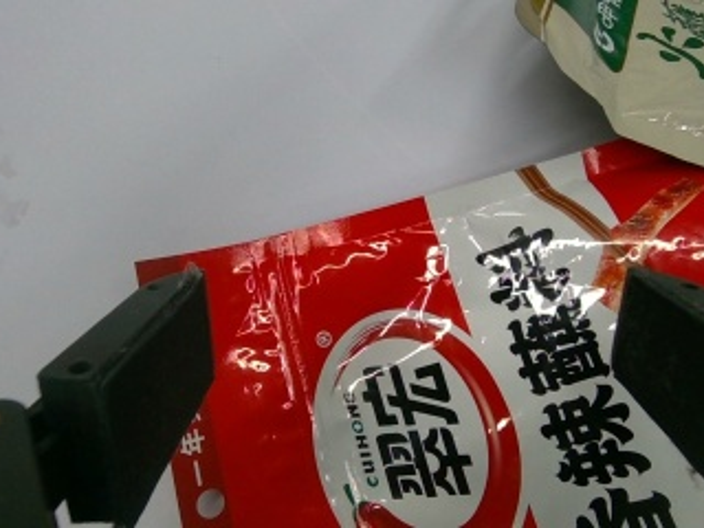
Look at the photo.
The scene depth at the spot at pixel <331, 386> is 155mm.
The spot at pixel <568, 394> sits 148mm from the camera.
From where the picture was taken, the spot at pixel <630, 421> is about 141mm away.
From the spot at pixel <97, 172> to the spot at pixel <606, 300> it is 197mm.
Between the spot at pixel <159, 60> and the spot at pixel <606, 300>, the greater distance from the camera belongs to the spot at pixel <159, 60>.
The z-distance from the camera to the spot at pixel <493, 414> is 150mm.
